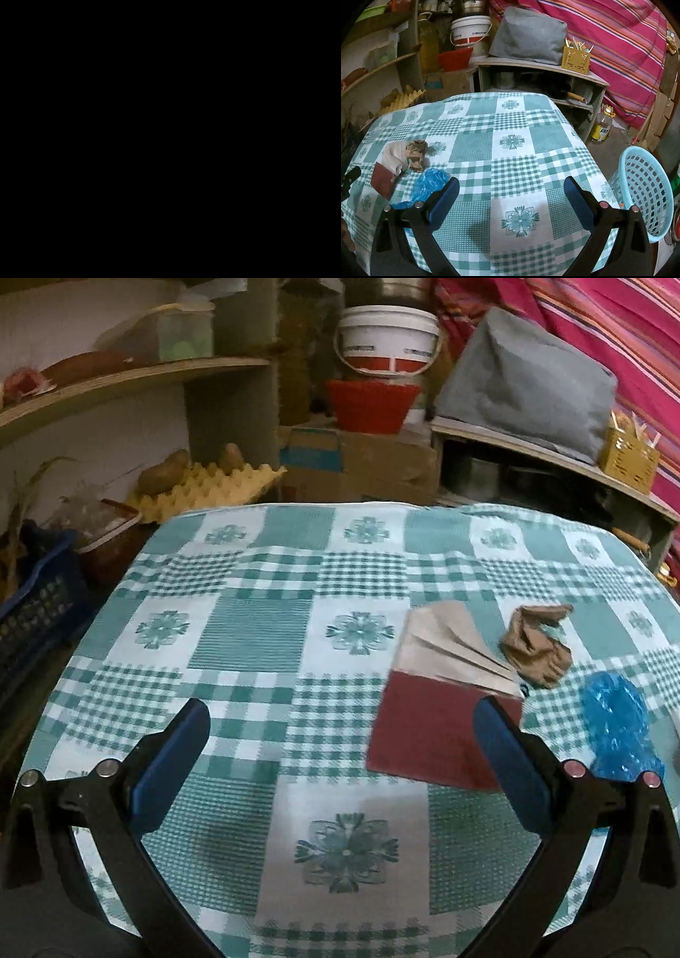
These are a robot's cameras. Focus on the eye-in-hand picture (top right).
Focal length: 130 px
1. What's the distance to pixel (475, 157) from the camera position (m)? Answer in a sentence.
Measured from the camera, pixel (475, 157) is 0.230 m away.
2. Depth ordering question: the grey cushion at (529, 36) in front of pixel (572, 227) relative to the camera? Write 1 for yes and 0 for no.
0
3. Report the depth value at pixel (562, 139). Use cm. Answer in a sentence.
The distance from the camera to pixel (562, 139) is 26.2 cm.
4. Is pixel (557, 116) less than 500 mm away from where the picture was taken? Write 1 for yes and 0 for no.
1
